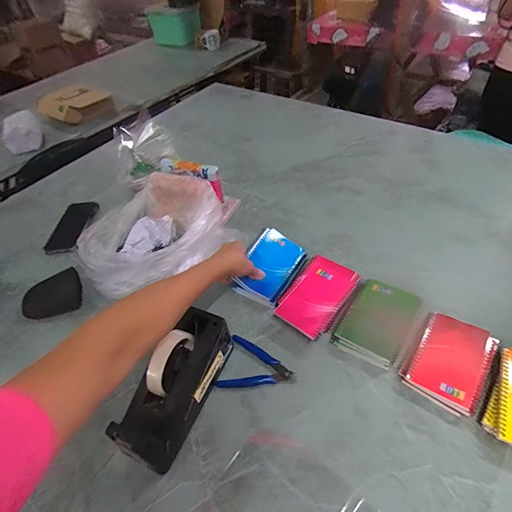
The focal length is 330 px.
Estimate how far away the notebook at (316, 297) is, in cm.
57.2
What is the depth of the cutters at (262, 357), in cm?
52.0
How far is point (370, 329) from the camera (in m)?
0.530
